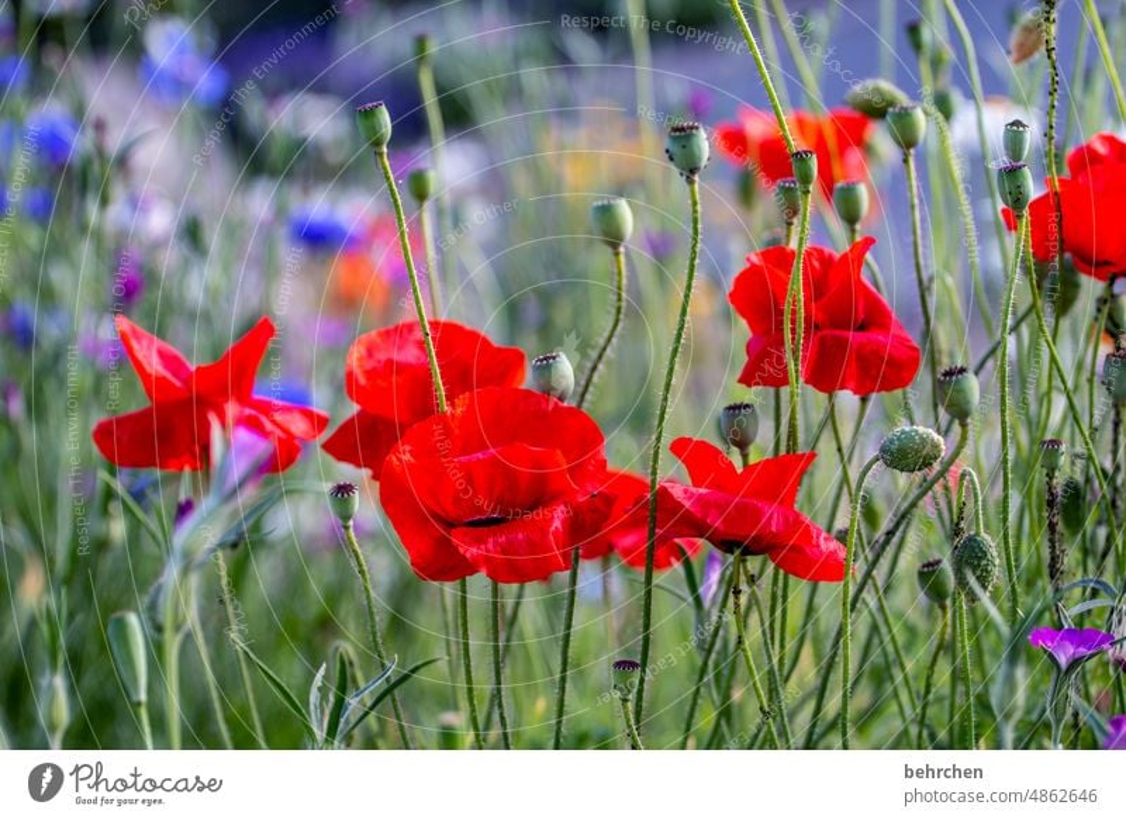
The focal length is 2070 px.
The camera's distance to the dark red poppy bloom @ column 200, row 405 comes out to 74.5 centimetres.
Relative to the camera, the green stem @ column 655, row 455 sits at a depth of 66.8 centimetres.
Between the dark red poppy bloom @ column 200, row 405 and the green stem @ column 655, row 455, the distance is 17.8 centimetres.
